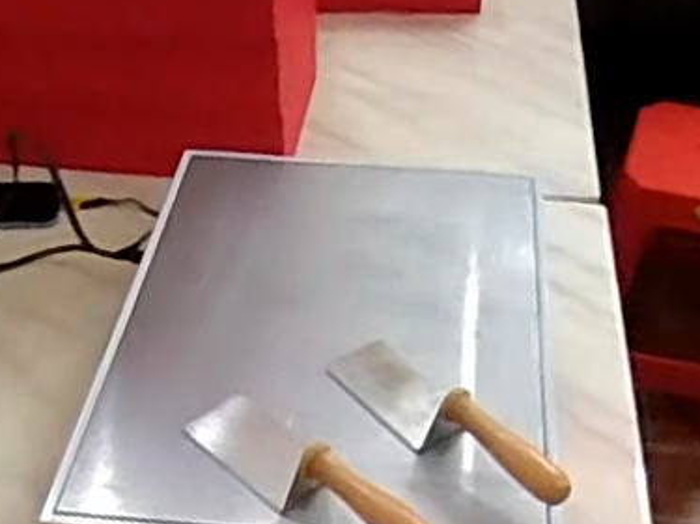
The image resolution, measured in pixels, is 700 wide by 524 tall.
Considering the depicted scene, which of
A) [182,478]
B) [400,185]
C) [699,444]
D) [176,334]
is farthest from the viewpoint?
[699,444]

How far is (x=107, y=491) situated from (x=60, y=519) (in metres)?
0.032

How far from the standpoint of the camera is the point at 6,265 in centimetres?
102.5

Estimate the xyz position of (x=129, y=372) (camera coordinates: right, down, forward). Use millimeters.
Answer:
(-153, 76, 754)

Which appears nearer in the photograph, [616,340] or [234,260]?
[234,260]

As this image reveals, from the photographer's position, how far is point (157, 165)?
45.36 inches

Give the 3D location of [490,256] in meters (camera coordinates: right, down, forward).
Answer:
(0.112, -0.004, 0.870)

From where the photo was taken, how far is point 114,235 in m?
1.088

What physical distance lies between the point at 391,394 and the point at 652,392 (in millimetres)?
1145

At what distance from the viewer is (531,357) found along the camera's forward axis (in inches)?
30.78

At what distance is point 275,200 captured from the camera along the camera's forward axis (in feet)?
2.998

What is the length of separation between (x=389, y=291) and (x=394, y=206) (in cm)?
9.7

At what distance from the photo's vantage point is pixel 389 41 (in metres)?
1.393

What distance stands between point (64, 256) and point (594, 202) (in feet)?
1.752

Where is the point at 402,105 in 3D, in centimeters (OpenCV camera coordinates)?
(6.0, -18.0, 126.5)

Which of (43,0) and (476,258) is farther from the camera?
(43,0)

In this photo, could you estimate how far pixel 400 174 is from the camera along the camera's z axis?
3.048 ft

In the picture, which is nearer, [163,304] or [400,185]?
[163,304]

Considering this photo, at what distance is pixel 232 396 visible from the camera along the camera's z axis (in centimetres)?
73.0

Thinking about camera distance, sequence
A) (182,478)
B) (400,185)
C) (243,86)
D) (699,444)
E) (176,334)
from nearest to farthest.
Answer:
(182,478)
(176,334)
(400,185)
(243,86)
(699,444)

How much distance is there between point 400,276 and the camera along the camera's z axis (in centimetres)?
84.7

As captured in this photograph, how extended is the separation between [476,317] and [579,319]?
21.3 cm

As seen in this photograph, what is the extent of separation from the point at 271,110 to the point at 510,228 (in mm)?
317
